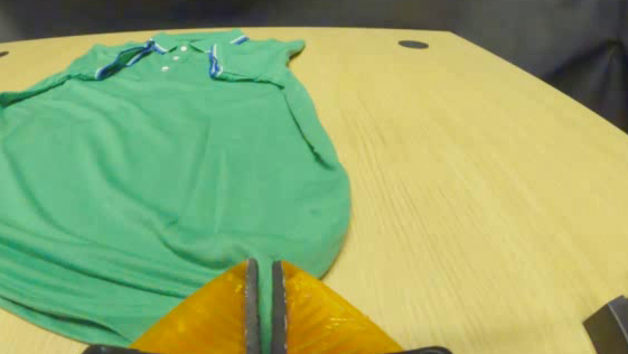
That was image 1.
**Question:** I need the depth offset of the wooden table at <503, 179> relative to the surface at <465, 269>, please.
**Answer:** Depth difference is 0.065 m.

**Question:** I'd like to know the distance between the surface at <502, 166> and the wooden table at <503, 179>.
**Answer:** Approximately 0.019 m.

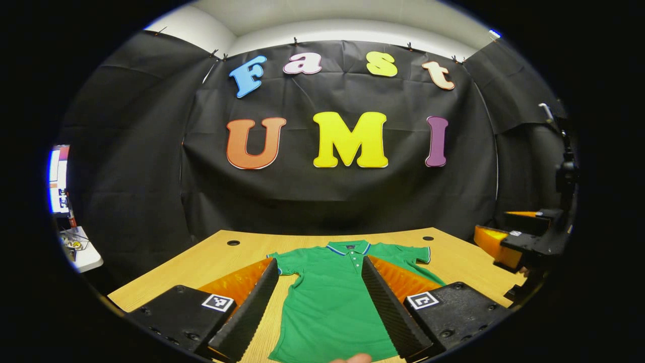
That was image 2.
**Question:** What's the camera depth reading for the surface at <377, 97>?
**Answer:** That's 0.643 m.

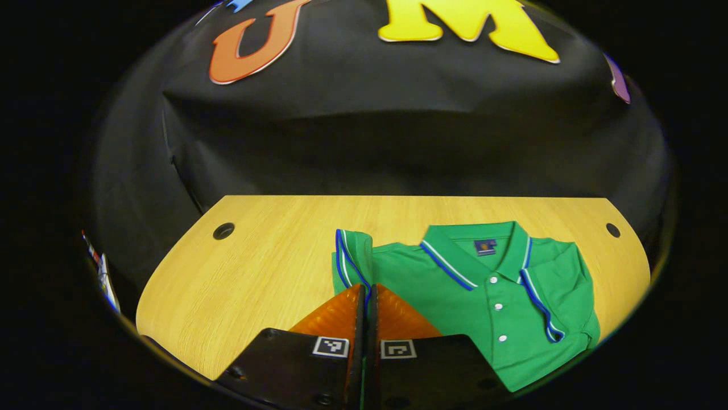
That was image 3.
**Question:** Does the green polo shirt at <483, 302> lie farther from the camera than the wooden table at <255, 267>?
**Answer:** Nope

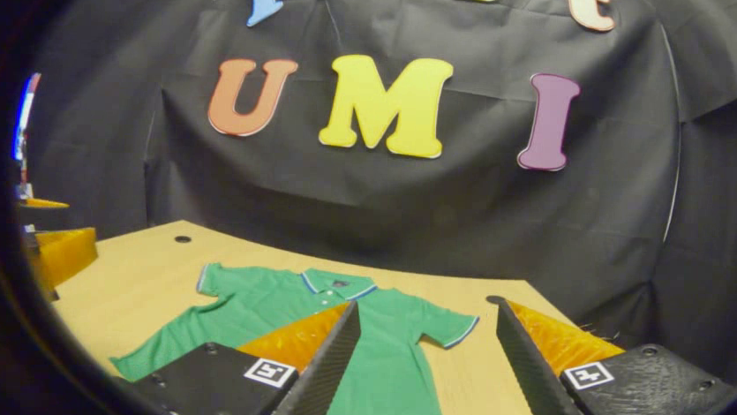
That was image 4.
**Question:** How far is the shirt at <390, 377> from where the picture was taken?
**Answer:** I'd estimate 0.327 m.

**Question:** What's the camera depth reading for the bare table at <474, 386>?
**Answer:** Roughly 0.303 m from the viewpoint.

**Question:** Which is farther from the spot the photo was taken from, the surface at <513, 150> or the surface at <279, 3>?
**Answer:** Looks like the surface at <279, 3>.

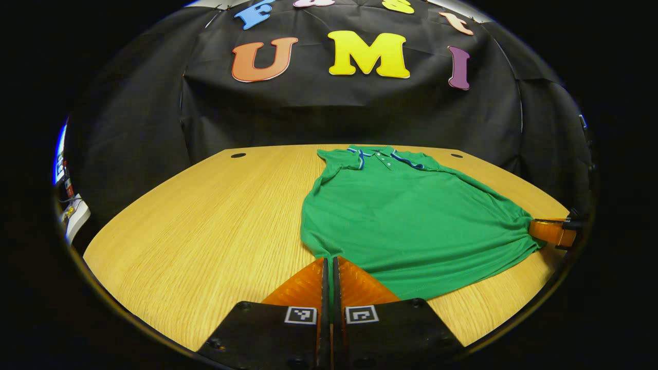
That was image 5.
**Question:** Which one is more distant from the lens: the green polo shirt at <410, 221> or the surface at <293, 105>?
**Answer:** The more distant is the surface at <293, 105>.

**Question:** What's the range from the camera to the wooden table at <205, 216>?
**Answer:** Roughly 0.210 m.

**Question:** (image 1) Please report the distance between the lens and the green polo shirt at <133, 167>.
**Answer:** 0.237 m.

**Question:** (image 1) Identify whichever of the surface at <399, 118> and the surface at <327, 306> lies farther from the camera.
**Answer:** The surface at <399, 118>, I'd say.

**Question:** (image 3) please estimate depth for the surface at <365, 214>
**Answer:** Looks like 0.299 m.

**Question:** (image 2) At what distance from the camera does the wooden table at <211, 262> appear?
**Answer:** Close to 0.385 m.

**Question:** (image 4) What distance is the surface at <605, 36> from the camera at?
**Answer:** About 0.476 m.

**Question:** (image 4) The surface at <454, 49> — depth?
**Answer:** I'd say 0.648 m.

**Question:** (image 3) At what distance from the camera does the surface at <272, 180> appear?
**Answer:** It's 0.407 m away.

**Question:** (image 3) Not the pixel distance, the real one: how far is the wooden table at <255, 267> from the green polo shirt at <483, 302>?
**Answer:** About 0.297 m, straight-line.

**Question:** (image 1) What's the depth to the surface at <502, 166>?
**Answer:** 0.253 m from the camera.

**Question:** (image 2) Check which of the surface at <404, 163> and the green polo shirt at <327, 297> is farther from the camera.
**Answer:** That's the surface at <404, 163>.

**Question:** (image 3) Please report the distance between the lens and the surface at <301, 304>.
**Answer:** 0.174 m.

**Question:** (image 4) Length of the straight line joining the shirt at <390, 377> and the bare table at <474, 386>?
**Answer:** roughly 0.118 m

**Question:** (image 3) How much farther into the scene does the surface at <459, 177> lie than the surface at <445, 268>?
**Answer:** The gap is 0.129 m.

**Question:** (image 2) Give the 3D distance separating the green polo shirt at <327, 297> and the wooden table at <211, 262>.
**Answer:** roughly 0.390 m

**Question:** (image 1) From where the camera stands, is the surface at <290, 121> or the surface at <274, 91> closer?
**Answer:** The surface at <290, 121> sits closer.

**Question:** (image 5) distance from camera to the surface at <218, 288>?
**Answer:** 0.110 m, roughly.

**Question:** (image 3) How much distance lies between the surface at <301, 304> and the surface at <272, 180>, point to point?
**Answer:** Straight line: 0.346 m.

